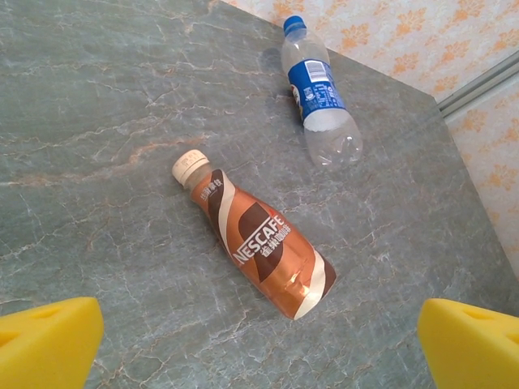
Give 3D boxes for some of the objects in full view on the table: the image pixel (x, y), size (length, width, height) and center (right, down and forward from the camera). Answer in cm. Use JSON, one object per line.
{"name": "brown Nescafe bottle", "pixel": [268, 250], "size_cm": [15.7, 4.5, 6.3], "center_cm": [-1.4, 3.0, 26.7]}

